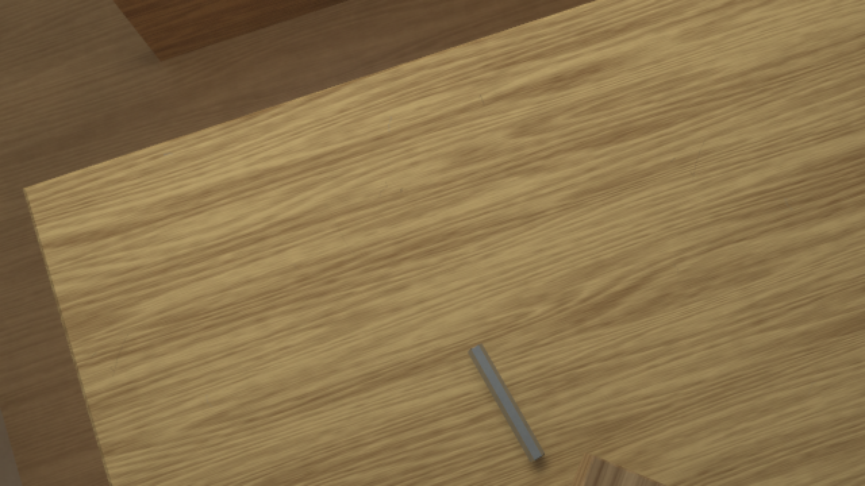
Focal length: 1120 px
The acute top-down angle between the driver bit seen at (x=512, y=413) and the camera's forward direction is 30°.
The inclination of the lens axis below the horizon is 82°.
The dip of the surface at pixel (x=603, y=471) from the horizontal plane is 0°.
